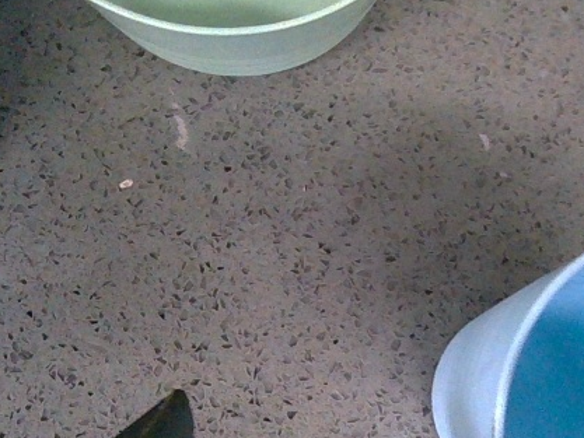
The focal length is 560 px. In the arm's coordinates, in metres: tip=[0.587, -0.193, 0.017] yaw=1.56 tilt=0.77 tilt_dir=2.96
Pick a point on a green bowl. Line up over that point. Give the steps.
Green bowl: pixel (231, 14)
Going straight down, the gripper lands at: (341, 418)
Gap right in the picture: about -0.042 m
Gap up in the picture: about 0.130 m
Picture right, in the arm's axes = (cos(yaw), sin(yaw)) = (cos(1.56), sin(1.56)) = (0.011, 1.000)
Picture up, in the arm's axes = (-sin(yaw), cos(yaw)) = (-1.000, 0.011)
Move = gap right * picture right + gap up * picture up = -0.042 * (0.011, 1.000) + 0.130 * (-1.000, 0.011) = (-0.130, -0.041) m
New position = tip + move = (0.587, -0.193) + (-0.130, -0.041) = (0.457, -0.234) m
Distance to move = sqrt((-0.130)^2 + (-0.041)^2) = 0.136 m
Already lined up (within 0.02 m)? 0.136 >= 0.02, so no
